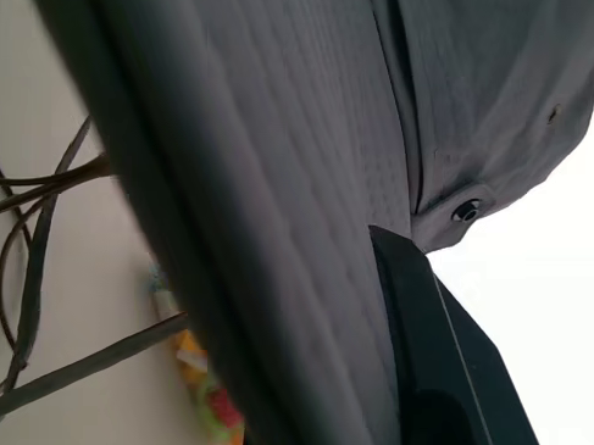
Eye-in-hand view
(1) Say the depth of the spot at column 498, row 357.
Solution: about 2.5 inches
(2) How much distance separates the camera from the spot at column 487, row 168?
Solution: about 6.2 inches
(3) Of the spot at column 381, row 67 and the spot at column 461, row 368, which has the smaller depth?
Solution: the spot at column 461, row 368
(4) how far away is the spot at column 412, row 366 from the spot at column 381, row 67
Solution: about 3.5 inches
(5) Is it the spot at column 437, row 32 or the spot at column 412, row 366 that's closer to the camera?
Solution: the spot at column 412, row 366
(6) If I'm looking through this camera, how far away is the spot at column 94, row 110?
Solution: about 1.8 inches
